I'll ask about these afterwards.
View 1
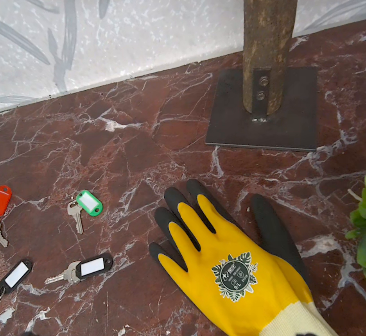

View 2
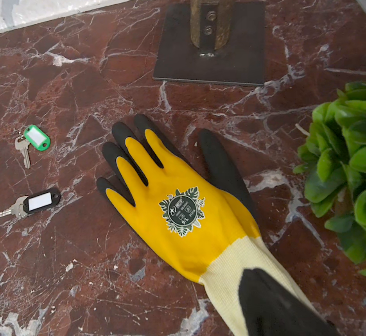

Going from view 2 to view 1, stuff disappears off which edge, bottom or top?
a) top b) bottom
b
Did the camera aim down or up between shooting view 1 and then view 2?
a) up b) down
b
